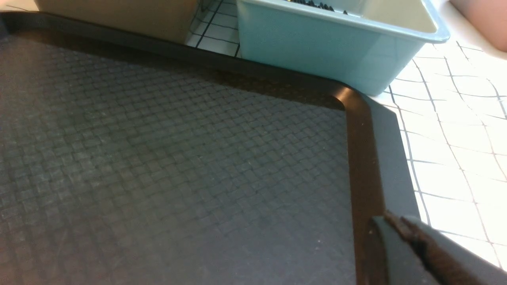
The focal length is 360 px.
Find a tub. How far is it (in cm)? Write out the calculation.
Pixel: (354, 48)
Edge pixels: (241, 47), (420, 47)
Apparent size = 420 - 241 = 179 px
Real size ≈ 16.0 cm
Depth = focal length · real size / apparent size = 360 · 16.0 / 179 = 32.2 cm
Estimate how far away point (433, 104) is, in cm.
34.7
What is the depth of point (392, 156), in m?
0.258
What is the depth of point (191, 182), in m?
0.244
